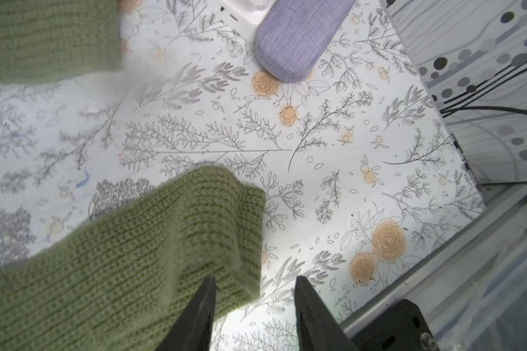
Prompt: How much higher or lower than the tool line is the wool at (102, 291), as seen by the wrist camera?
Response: 5.6 centimeters down

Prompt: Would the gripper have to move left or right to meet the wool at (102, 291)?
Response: left

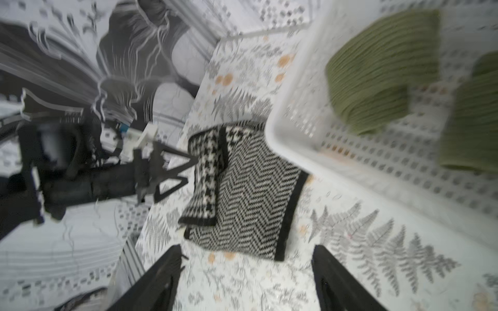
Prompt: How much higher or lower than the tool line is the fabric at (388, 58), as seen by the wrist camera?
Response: 9.1 centimeters up

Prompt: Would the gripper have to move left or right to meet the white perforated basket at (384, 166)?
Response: right

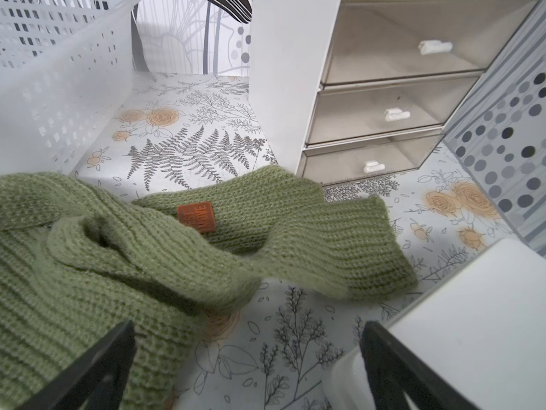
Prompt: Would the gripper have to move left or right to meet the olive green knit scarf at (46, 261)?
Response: left

